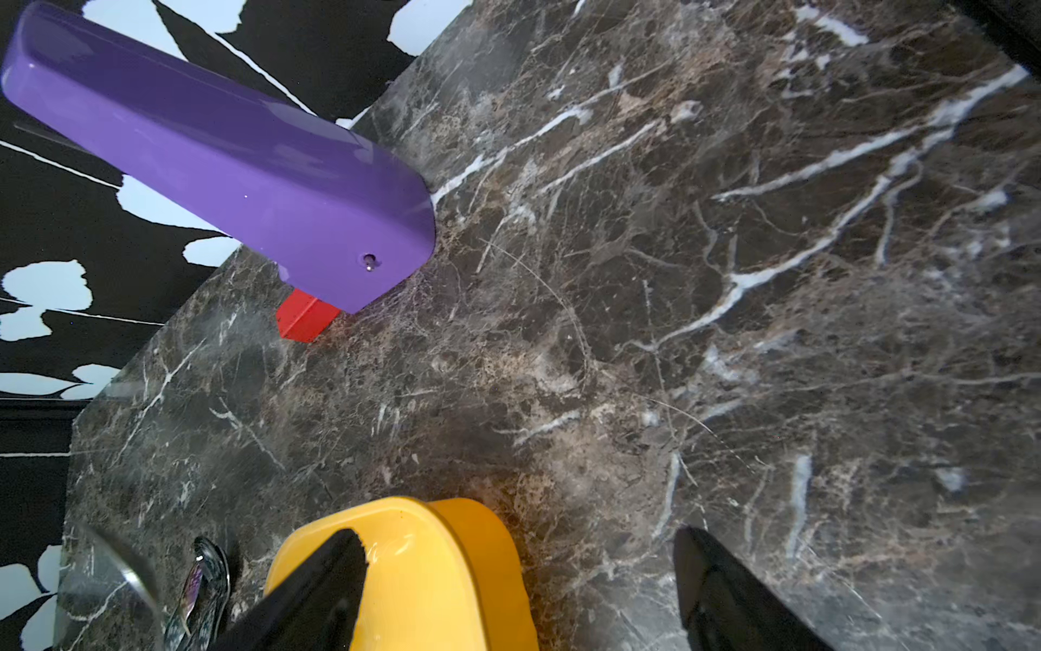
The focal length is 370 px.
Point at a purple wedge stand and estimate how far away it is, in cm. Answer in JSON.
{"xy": [316, 197], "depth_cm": 22.3}
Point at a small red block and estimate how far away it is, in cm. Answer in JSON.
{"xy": [305, 315], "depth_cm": 32.1}
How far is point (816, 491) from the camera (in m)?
0.161
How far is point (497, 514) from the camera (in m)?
0.232
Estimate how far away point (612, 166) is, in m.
0.233
